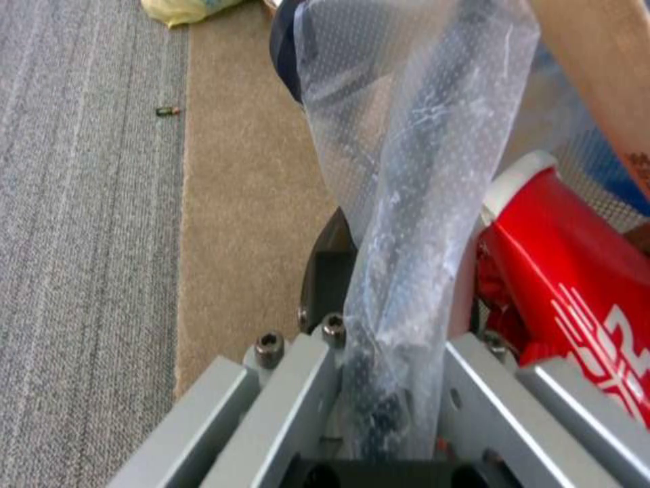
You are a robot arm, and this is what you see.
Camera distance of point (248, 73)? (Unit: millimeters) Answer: about 642 millimeters
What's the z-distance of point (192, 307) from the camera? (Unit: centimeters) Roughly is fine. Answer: about 46 centimeters
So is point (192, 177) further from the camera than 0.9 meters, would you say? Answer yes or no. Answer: no
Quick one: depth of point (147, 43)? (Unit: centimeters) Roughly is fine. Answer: about 66 centimeters
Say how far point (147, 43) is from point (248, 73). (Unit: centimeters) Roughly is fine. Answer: about 22 centimeters
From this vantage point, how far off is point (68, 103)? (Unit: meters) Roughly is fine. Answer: about 0.58 meters
